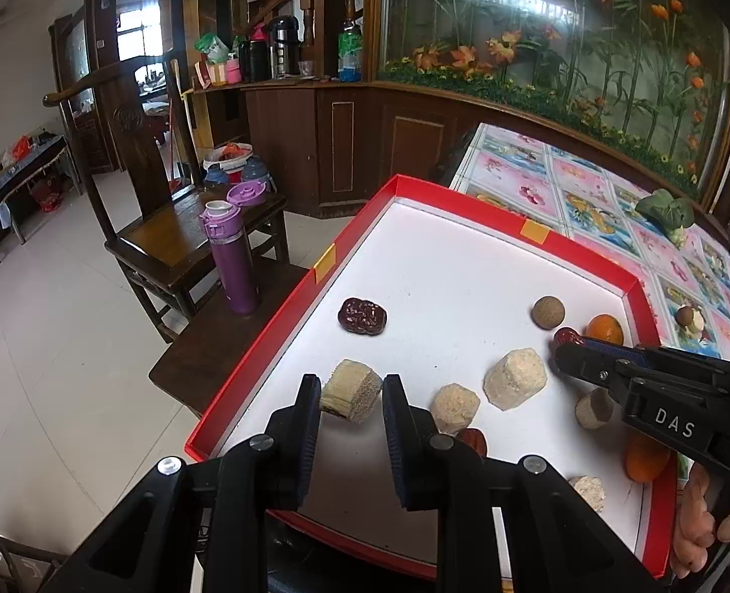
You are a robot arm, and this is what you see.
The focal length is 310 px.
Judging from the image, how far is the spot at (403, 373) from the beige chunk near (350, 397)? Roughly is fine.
distance from the spot at (403, 373) to the beige chunk near (350, 397) is roughly 56 mm
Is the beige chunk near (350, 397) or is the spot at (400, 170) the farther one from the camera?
Between the spot at (400, 170) and the beige chunk near (350, 397), the one that lies farther from the camera is the spot at (400, 170).
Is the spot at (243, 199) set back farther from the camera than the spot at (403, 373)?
yes
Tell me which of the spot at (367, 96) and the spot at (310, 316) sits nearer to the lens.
Of the spot at (367, 96) and the spot at (310, 316), the lower depth value goes to the spot at (310, 316).
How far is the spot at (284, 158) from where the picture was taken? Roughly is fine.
The photo places the spot at (284, 158) at a depth of 1437 mm.
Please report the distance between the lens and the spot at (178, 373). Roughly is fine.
The camera sees the spot at (178, 373) at a depth of 442 mm.
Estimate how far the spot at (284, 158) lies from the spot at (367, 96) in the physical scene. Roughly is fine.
From the spot at (367, 96) to the spot at (284, 158) it is 524 mm.
